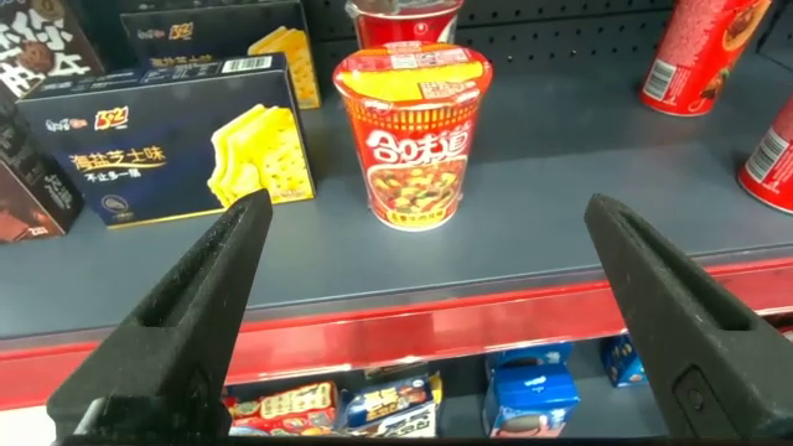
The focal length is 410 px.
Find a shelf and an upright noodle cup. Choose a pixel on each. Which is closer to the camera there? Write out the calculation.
Shelf: at (533, 253), depth ≈ 27.9 cm
Upright noodle cup: at (415, 136), depth ≈ 22.9 cm
Depths: 22.9 < 27.9
Closer to the camera: upright noodle cup
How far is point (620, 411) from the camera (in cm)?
60.7
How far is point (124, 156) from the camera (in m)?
0.271
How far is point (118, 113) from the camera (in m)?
0.251
